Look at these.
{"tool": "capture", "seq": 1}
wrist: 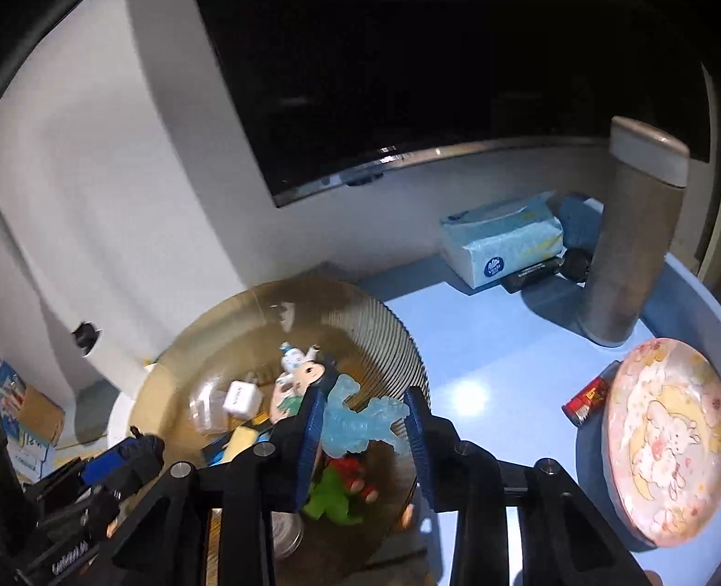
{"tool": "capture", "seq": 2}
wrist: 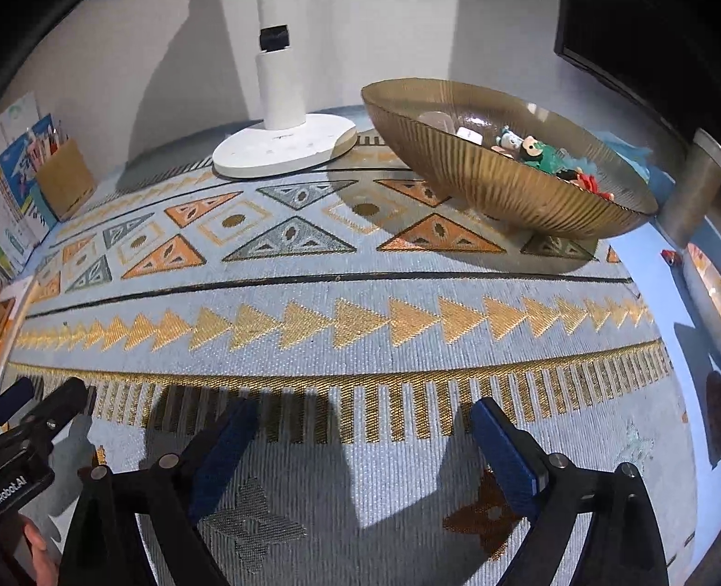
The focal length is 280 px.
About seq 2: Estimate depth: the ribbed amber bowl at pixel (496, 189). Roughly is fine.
13 cm
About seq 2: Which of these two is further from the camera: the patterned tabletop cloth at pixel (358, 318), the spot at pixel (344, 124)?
The spot at pixel (344, 124)
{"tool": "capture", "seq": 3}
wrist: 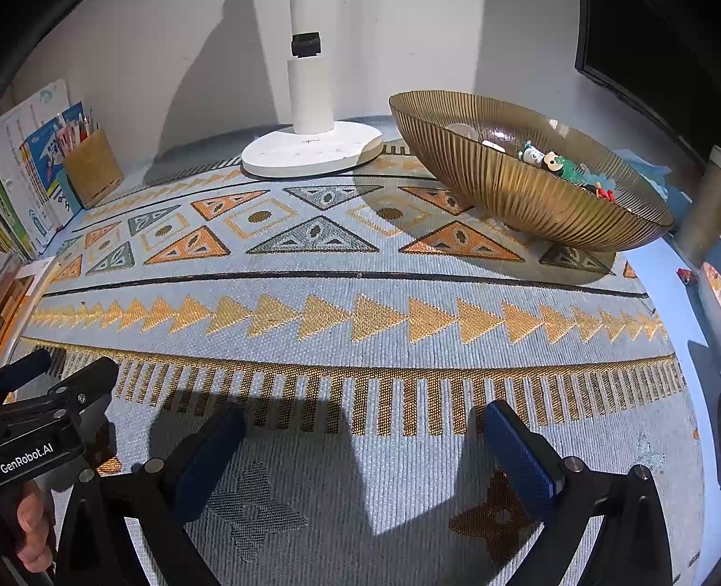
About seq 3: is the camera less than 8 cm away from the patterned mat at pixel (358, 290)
No
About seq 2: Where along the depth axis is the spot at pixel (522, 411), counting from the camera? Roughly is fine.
11 cm
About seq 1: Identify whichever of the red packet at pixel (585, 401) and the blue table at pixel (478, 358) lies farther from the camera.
The blue table
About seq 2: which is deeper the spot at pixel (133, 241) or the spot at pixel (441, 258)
The spot at pixel (133, 241)
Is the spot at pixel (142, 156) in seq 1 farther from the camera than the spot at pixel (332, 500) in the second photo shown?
Yes
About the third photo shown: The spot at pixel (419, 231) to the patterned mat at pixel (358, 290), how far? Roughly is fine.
7 cm
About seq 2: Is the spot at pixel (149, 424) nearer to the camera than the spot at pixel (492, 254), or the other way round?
The spot at pixel (149, 424)
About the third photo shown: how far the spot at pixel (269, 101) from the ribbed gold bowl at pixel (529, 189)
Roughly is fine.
37 cm
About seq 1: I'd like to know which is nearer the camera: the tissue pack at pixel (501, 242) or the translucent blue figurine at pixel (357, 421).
The translucent blue figurine
